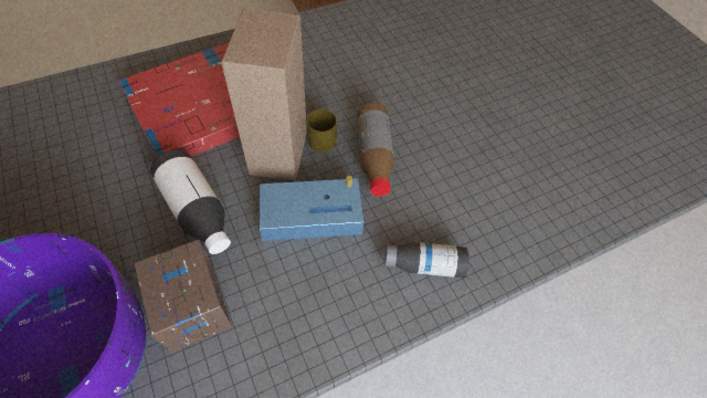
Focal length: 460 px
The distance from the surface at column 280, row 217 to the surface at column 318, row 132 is 15.2 cm.
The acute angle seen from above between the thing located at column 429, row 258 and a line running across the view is 5°.
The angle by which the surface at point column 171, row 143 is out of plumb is 89°.
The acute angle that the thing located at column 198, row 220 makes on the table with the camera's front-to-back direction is 40°.
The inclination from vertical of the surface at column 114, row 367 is 2°.
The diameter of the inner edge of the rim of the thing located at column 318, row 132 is 4.4 cm.
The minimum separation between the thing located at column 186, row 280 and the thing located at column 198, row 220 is 0.5 cm.
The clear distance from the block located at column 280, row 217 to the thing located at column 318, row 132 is 8.0 cm.
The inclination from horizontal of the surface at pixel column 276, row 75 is 90°.
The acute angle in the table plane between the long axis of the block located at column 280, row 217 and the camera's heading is 80°.
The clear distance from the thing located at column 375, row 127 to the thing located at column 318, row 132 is 3.4 cm.
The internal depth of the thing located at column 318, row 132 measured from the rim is 4.5 cm.
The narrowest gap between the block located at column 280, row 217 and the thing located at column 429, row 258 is 4.2 cm.
